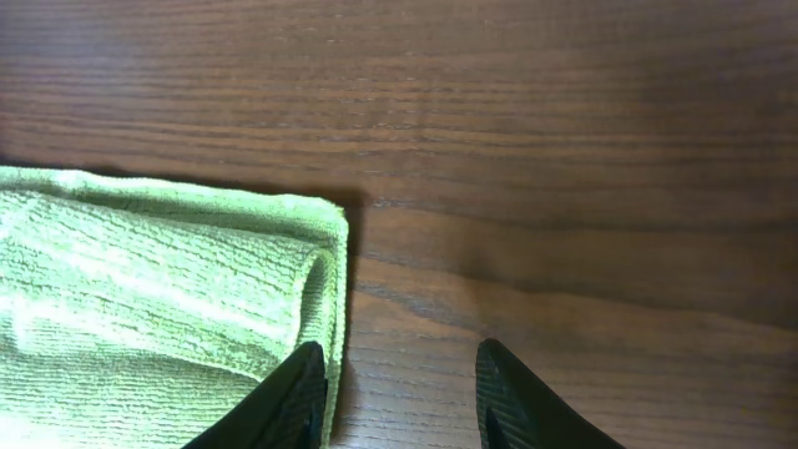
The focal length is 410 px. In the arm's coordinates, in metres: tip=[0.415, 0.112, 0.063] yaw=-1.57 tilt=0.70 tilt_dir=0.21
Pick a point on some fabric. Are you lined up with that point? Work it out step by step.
Fabric: pixel (172, 280)
Where the gripper would land, going straight down: (427, 353)
Offset right in the picture: about -0.105 m
Offset up in the picture: about 0.029 m
Picture right, in the arm's axes = (cos(yaw), sin(yaw)) = (cos(-1.57), sin(-1.57)) = (0.001, -1.000)
Picture up, in the arm's axes = (-sin(yaw), cos(yaw)) = (1.000, 0.001)
Move = offset right * picture right + offset up * picture up = -0.105 * (0.001, -1.000) + 0.029 * (1.000, 0.001) = (0.029, 0.105) m
Goal = tip + move = (0.415, 0.112) + (0.029, 0.105) = (0.444, 0.217) m
Distance to move = sqrt(0.029^2 + 0.105^2) = 0.109 m
Lined up (within 0.02 m)? 0.109 >= 0.02, so no
